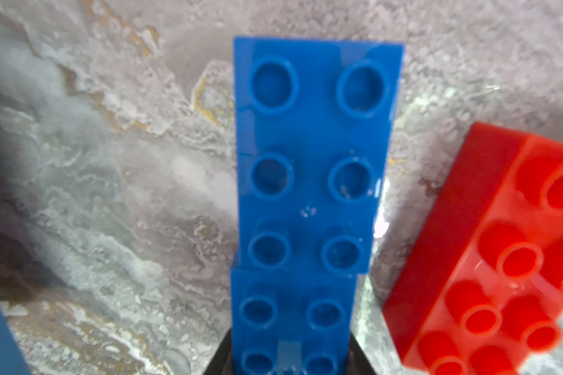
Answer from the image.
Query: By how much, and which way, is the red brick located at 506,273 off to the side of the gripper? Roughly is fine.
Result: right 5 cm
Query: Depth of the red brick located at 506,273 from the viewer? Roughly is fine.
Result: 6 cm
